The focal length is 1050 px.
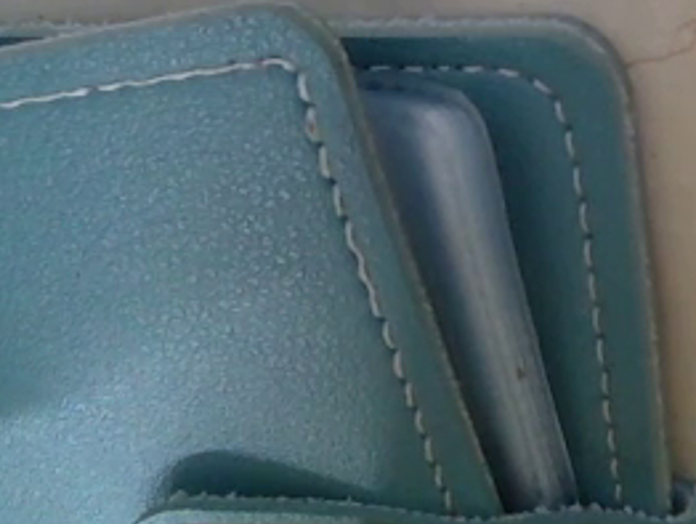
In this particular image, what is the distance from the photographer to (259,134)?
2.84 inches

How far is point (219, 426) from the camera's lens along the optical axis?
9.1 centimetres

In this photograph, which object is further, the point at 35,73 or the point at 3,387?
the point at 3,387

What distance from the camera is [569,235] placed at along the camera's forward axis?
72mm

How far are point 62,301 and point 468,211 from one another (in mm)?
37

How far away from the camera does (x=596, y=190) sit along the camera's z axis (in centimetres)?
7.0

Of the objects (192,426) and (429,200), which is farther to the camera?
(192,426)

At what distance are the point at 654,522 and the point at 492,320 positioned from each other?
0.89 inches

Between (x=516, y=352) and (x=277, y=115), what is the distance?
0.025 m

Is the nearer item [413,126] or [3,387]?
[413,126]

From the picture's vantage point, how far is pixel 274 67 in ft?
0.226

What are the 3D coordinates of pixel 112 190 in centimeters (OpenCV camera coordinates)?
(-1.7, -0.5, 8.0)

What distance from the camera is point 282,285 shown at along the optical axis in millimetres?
79

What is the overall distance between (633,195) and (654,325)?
0.045ft

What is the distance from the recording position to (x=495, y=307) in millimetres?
75

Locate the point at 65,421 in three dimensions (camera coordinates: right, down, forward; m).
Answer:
(-0.025, 0.014, 0.099)

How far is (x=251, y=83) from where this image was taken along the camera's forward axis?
7.0 cm

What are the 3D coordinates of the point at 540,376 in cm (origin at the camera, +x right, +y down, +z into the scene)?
(1.5, 0.9, 7.9)

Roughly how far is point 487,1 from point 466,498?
1.54 inches

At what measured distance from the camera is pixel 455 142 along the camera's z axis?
2.72 inches

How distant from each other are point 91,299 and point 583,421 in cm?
4.1
